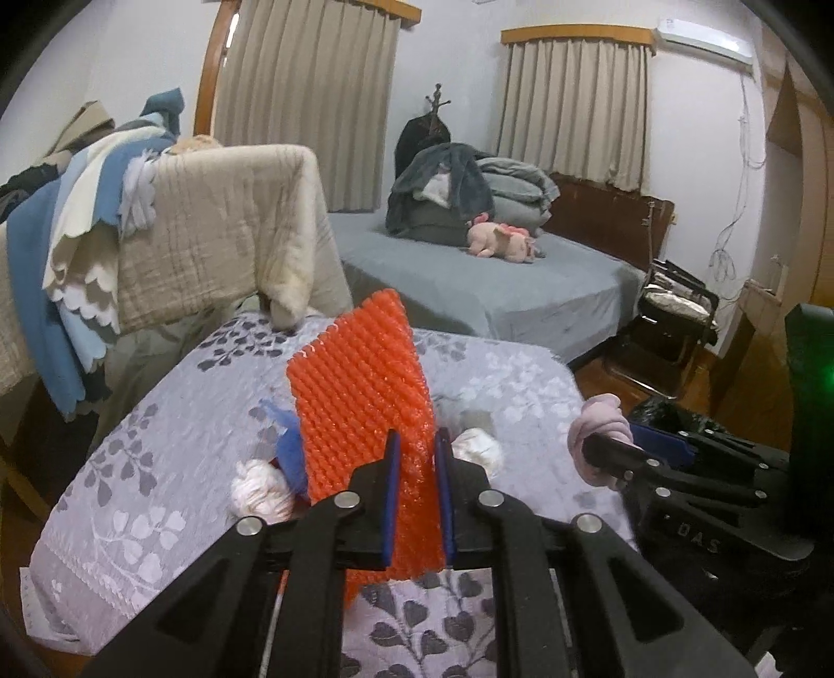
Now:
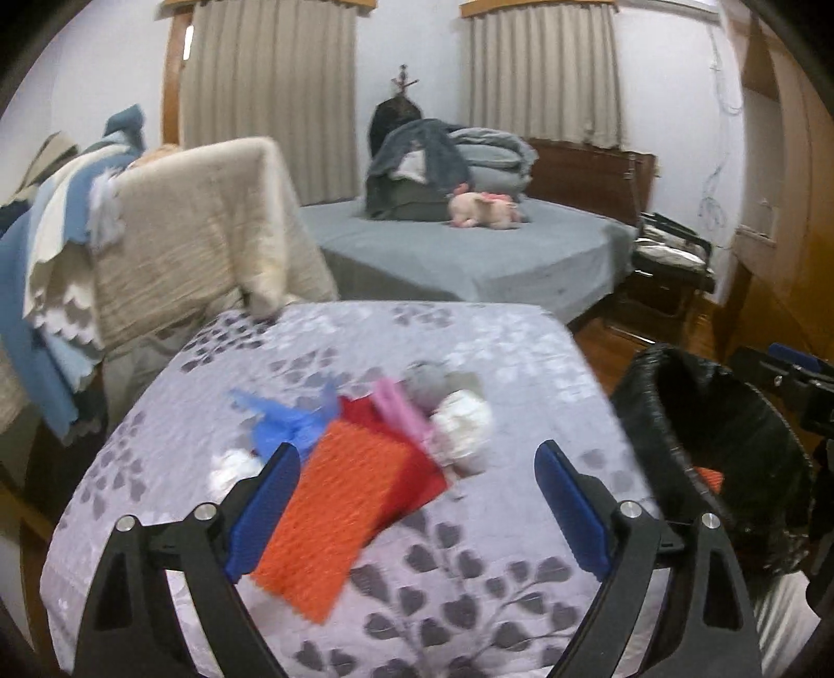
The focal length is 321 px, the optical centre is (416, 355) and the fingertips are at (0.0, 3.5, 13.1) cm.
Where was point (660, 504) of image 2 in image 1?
[639, 546]
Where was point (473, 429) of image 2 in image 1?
[484, 465]
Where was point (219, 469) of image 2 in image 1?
[244, 478]
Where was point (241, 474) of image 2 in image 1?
[267, 486]
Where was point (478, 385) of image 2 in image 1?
[490, 423]
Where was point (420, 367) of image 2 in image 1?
[438, 401]
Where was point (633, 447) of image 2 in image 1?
[622, 493]
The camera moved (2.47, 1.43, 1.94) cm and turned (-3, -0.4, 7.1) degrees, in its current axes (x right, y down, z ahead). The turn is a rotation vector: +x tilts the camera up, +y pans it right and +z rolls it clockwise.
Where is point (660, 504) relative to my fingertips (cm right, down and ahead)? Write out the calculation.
Same point in image 1: (639, 546)
Lens distortion: too large to triangulate
Estimated depth: about 19.0 cm
Right of the camera: about 20.6 cm
Down from the camera: about 12.6 cm
Offset = (right, down, depth) - fingertips = (20.6, 12.6, 19.0) - (0.0, 3.5, 13.1) = (20.6, 9.1, 5.9) cm
Between the fingers? no
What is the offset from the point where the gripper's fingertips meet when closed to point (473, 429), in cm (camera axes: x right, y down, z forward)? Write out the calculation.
Same point in image 1: (484, 465)
Lens distortion: too large to triangulate
Estimated depth: about 22.8 cm
Right of the camera: about 4.2 cm
Down from the camera: about 5.4 cm
Offset = (right, down, depth) - fingertips = (4.2, 5.4, 22.8) - (0.0, 3.5, 13.1) = (4.2, 1.9, 9.7) cm
Between the fingers? no
